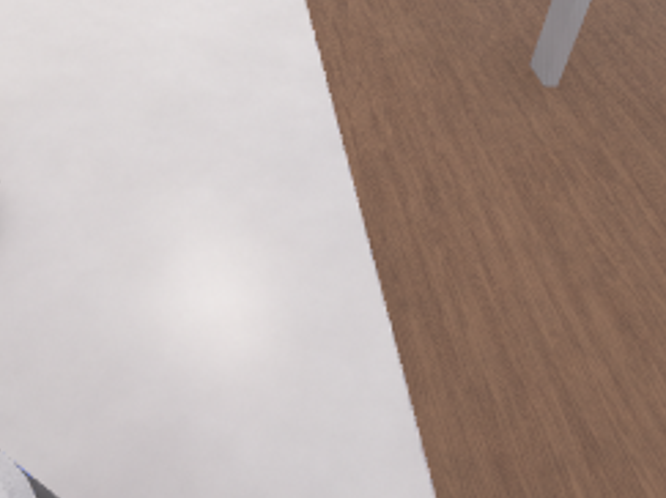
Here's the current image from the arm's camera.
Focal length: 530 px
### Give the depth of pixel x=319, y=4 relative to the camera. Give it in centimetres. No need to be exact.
204 centimetres

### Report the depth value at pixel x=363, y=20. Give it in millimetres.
1980 millimetres

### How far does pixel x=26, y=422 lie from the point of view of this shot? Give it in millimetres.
260 millimetres

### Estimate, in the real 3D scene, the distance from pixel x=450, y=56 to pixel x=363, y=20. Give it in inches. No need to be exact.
14 inches

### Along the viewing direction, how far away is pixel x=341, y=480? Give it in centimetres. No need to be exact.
24 centimetres

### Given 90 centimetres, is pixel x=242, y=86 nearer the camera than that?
yes

